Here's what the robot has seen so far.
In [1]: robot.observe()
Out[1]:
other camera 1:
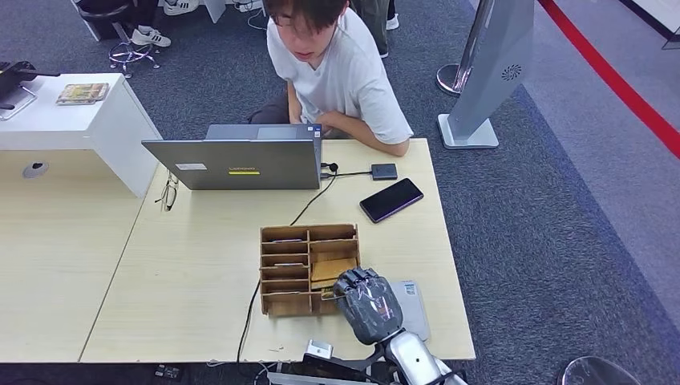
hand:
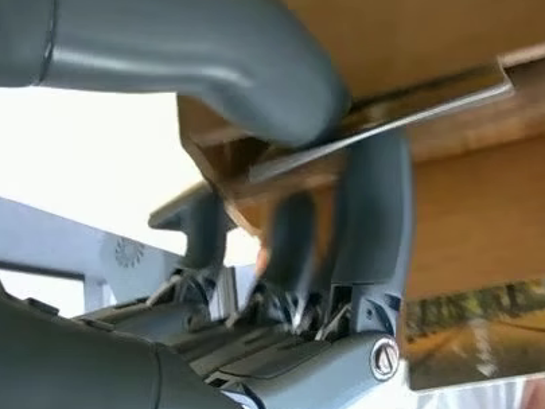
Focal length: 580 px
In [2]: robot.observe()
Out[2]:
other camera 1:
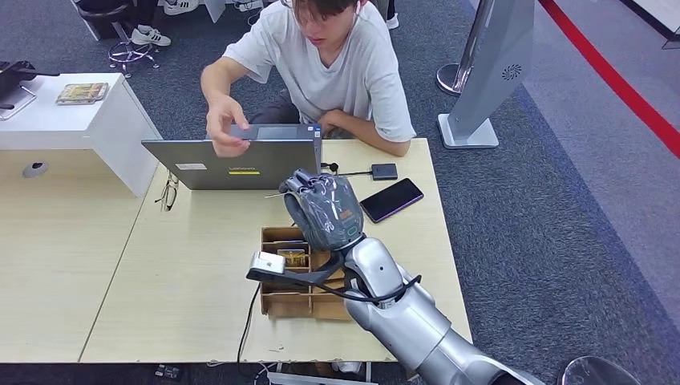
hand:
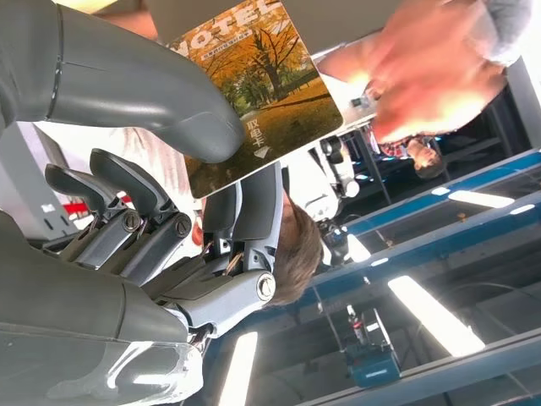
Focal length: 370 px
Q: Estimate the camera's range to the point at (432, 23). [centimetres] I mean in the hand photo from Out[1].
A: 13cm
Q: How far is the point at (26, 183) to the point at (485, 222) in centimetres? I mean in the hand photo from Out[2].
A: 378cm
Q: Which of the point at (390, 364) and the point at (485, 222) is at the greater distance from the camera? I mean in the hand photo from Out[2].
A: the point at (485, 222)
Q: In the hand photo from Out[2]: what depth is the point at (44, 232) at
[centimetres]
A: 121cm
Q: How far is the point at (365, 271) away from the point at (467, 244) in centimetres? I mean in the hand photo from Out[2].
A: 100cm
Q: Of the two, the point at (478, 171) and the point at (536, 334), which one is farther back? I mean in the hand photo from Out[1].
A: the point at (478, 171)
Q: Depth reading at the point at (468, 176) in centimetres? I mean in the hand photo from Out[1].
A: 22cm
